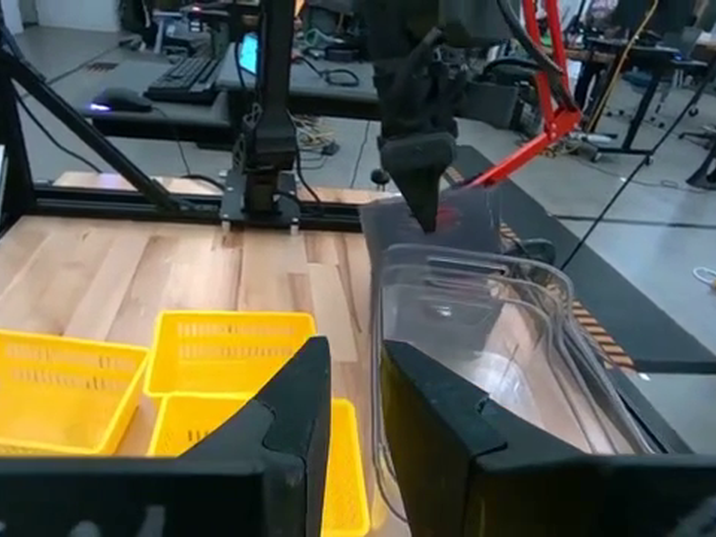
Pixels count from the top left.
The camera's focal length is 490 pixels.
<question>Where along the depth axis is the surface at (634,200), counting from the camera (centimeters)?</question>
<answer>It's 356.5 cm away.</answer>
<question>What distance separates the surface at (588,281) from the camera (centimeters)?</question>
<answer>The camera is 251.1 cm from the surface at (588,281).</answer>
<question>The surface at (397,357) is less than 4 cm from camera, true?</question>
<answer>No.</answer>
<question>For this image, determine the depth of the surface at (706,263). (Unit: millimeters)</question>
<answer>It's 2880 mm away.</answer>
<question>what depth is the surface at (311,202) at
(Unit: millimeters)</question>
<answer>Roughly 829 mm.</answer>
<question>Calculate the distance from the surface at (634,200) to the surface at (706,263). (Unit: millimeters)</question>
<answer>Straight line: 818 mm.</answer>
